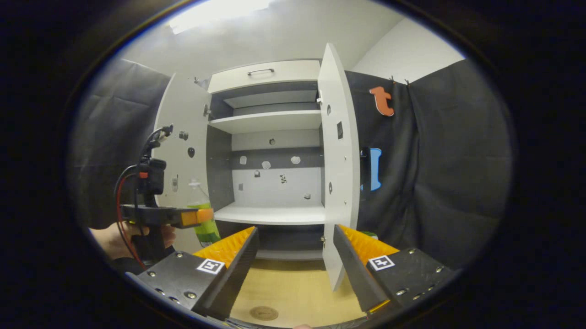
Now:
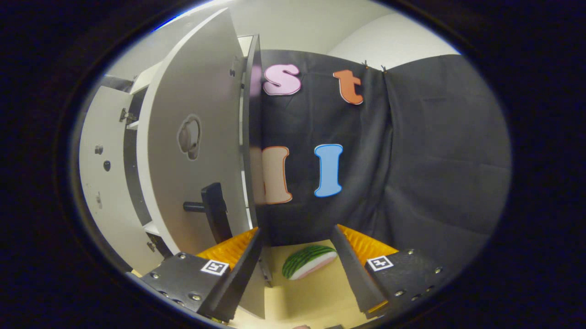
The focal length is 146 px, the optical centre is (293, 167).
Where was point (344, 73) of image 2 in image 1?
[377, 90]
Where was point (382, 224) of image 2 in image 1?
[412, 216]
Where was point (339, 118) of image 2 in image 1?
[376, 128]
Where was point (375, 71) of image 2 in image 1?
[400, 85]
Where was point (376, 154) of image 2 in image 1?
[406, 157]
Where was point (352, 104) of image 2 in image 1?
[386, 116]
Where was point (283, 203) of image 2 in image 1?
hidden
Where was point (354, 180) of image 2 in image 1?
[389, 179]
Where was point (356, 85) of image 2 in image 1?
[387, 99]
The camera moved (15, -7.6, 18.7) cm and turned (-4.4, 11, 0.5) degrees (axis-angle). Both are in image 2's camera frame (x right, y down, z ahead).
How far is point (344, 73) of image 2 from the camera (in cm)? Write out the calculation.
Match in image 1: (377, 90)
Lens distortion: too large to triangulate
Depth by eye ≈ 68.3 cm
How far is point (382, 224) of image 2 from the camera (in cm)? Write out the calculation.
Match in image 1: (412, 216)
Lens distortion: too large to triangulate
Depth by eye ≈ 83.7 cm
